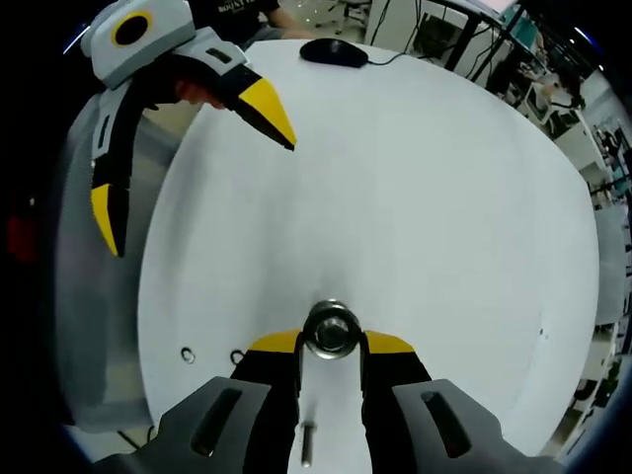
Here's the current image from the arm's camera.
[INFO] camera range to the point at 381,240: 191 millimeters.
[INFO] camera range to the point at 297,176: 202 millimeters.
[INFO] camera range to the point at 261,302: 179 millimeters.
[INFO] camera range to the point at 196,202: 195 millimeters.
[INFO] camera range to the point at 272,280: 183 millimeters.
